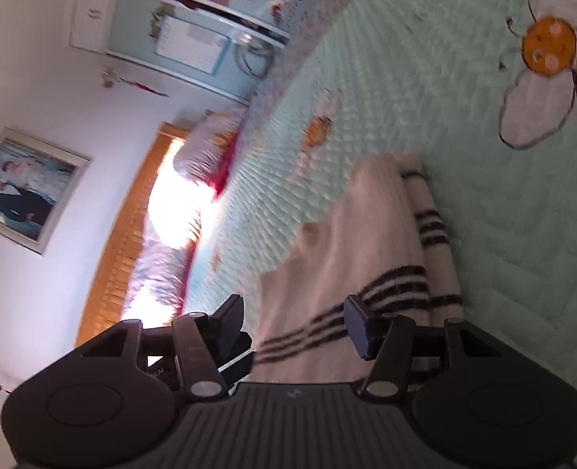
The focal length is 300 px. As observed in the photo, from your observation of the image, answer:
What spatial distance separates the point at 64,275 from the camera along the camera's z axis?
1.341m

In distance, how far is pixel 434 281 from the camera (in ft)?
0.469

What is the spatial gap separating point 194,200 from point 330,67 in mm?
988

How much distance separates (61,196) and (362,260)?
200.5 cm

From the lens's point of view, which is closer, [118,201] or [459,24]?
[459,24]

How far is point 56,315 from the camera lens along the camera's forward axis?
1.229 m

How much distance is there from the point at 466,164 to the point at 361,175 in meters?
0.078

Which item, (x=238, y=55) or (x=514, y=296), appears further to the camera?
(x=238, y=55)

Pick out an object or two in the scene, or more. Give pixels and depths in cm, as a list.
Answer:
- bed cover (517, 230): 12.0 cm
- wooden headboard (126, 230): 151.2 cm

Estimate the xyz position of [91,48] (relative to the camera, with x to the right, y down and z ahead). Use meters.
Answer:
(-1.928, -1.777, 2.015)

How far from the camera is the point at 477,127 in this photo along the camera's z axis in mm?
161

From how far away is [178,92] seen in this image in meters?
2.299

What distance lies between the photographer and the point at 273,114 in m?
0.858

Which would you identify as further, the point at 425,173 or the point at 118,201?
the point at 118,201

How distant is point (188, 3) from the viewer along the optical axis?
69.73 inches

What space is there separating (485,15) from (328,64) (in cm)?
41.5

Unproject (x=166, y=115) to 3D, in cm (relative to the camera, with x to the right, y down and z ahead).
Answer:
(-98.6, -95.1, 213.9)

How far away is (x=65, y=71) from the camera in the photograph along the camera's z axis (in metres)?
1.819
